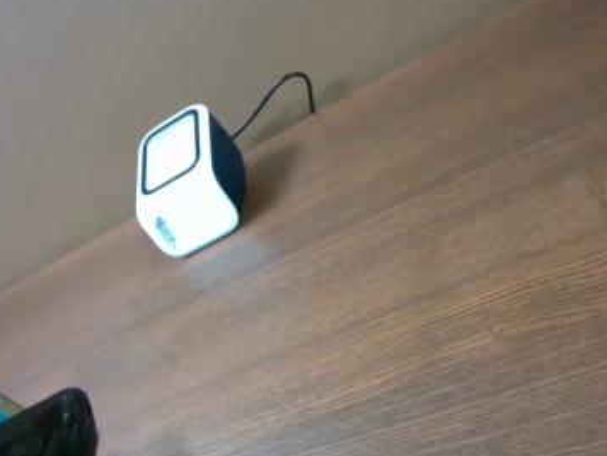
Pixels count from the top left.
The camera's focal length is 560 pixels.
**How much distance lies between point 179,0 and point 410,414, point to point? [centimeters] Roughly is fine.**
about 49 cm

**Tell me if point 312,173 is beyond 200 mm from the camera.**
yes

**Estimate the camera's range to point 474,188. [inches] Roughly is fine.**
about 14 in

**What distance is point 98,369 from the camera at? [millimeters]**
about 487 mm

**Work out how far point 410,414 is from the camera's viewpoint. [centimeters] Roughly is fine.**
about 27 cm

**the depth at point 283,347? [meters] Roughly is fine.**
about 0.36 m

